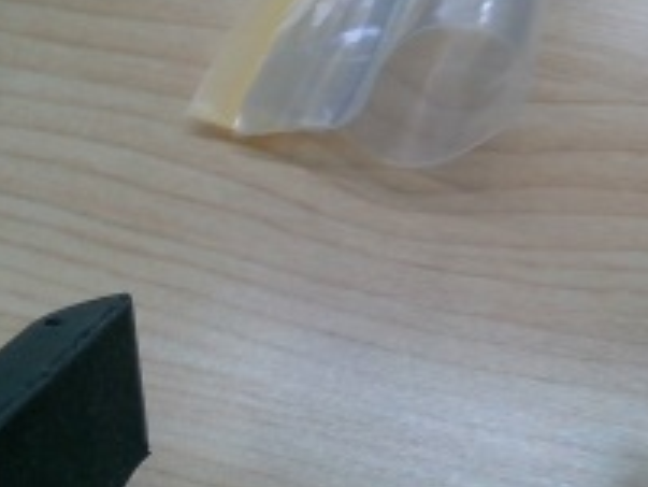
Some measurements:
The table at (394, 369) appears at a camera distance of 5.0 in.
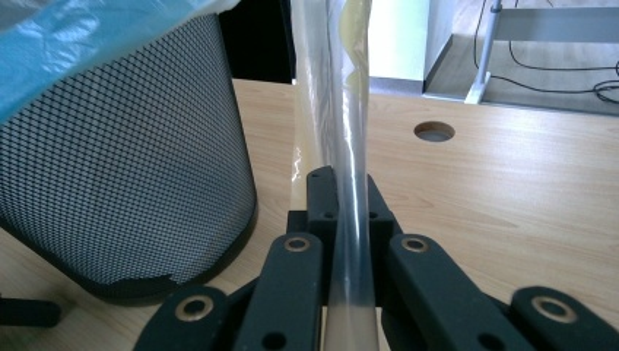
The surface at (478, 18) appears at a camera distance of 101.5 in.
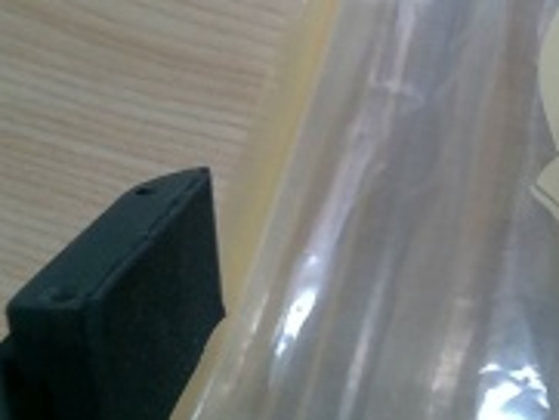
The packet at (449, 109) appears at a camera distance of 5.3 in.
